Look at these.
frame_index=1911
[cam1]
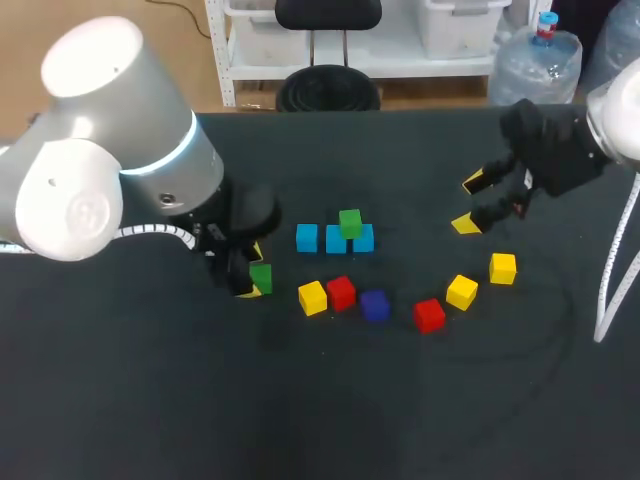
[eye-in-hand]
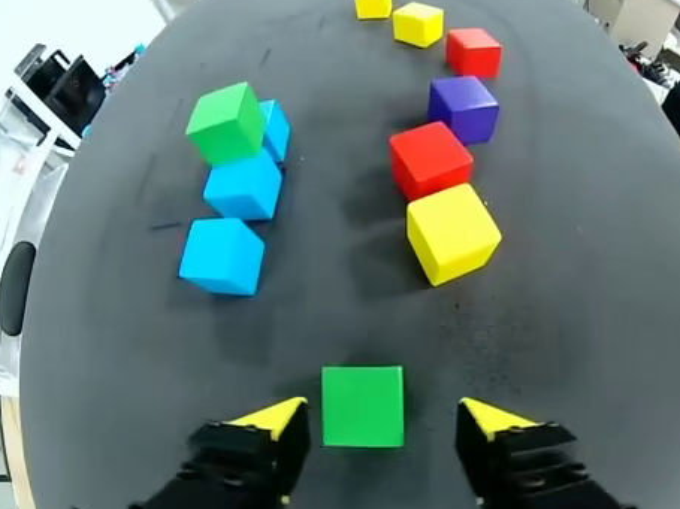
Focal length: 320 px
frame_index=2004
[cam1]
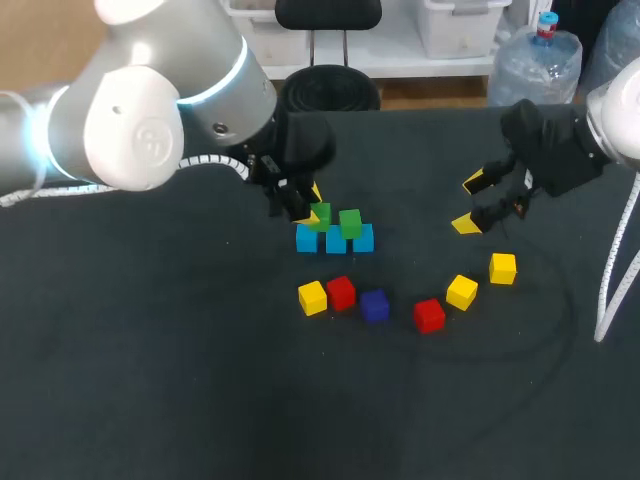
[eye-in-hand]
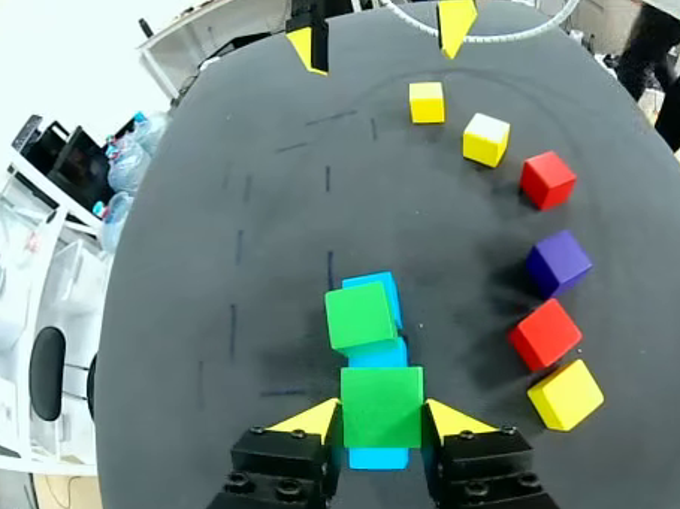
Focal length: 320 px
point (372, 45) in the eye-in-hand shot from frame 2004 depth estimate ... 38.9cm.
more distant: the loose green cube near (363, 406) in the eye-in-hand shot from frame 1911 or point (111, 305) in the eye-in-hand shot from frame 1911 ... Point (111, 305) in the eye-in-hand shot from frame 1911.
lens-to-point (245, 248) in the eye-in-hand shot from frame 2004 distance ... 26.8cm.
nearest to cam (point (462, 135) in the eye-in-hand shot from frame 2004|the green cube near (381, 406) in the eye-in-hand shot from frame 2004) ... The green cube near (381, 406) in the eye-in-hand shot from frame 2004.
